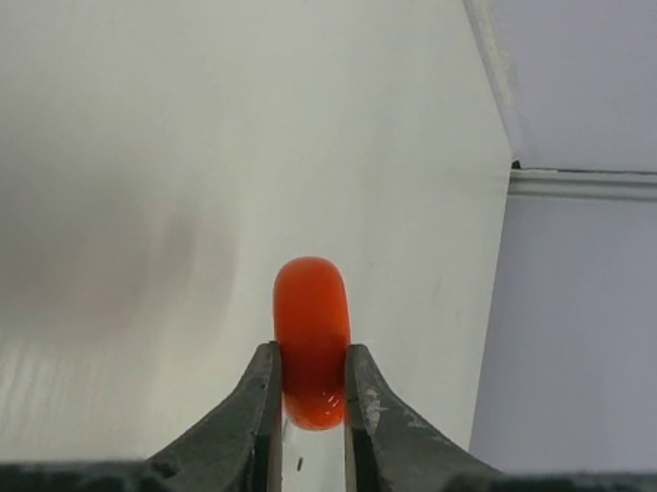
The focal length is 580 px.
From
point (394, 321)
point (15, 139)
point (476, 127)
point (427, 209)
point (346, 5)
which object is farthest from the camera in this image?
point (476, 127)

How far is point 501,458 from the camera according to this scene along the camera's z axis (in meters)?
0.764

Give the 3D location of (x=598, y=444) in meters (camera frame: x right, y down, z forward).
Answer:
(0.349, 0.256, 0.724)

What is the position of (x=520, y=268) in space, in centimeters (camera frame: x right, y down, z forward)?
(27.1, 3.3, 81.2)

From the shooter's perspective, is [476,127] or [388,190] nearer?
[388,190]

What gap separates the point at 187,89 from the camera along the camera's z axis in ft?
0.631

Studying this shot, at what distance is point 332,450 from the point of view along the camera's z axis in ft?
1.073

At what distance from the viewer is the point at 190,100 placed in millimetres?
193

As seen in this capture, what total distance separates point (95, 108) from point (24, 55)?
0.076 feet

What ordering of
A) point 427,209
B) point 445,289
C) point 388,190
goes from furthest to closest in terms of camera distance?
point 445,289 > point 427,209 > point 388,190

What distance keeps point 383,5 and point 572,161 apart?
0.532m

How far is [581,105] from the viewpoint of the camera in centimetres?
63.2

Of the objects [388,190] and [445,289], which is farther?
[445,289]

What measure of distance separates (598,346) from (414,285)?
17.24 inches

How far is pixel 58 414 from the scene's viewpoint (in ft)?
0.504

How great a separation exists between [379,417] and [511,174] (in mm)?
792

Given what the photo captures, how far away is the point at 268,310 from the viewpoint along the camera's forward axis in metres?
0.251

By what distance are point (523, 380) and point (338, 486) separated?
51.0 cm

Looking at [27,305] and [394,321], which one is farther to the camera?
[394,321]

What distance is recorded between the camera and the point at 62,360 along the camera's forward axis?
15.4cm

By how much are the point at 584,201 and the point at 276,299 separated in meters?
0.745

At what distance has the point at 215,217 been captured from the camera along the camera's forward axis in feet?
0.692

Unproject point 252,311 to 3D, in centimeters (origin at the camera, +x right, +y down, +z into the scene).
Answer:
(-3.2, 2.7, 23.8)
